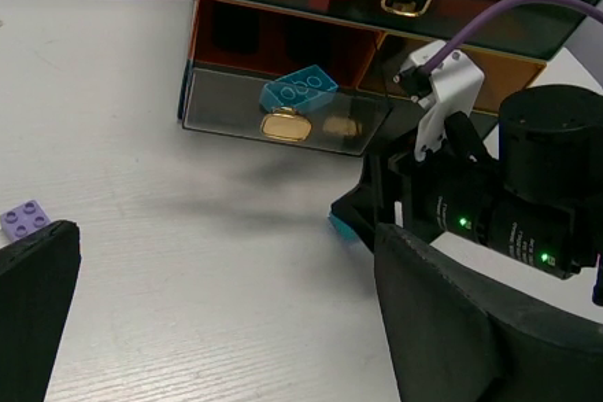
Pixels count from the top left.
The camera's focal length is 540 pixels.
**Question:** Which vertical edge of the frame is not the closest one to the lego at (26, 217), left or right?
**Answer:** Right.

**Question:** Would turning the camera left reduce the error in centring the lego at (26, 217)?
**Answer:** Yes.

